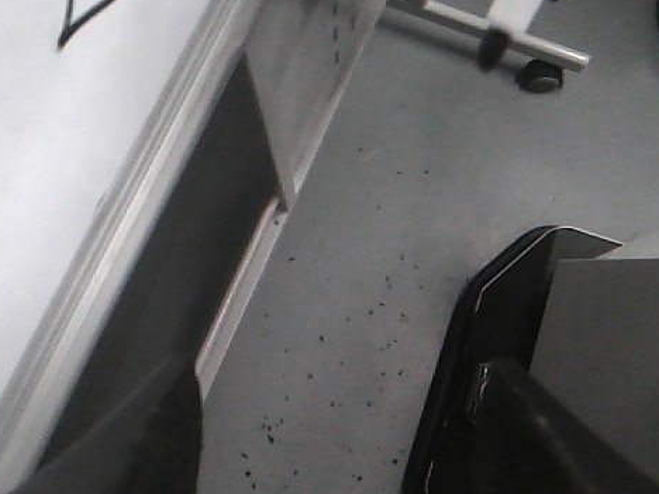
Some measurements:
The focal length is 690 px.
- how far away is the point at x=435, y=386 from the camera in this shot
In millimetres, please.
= 996
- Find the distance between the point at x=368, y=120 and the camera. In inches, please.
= 45.5
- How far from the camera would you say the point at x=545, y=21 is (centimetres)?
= 119.3
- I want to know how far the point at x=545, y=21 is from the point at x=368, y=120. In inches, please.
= 14.3
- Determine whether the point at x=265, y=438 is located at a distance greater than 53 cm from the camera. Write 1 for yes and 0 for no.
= 1
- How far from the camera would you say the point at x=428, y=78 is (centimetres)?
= 117.2
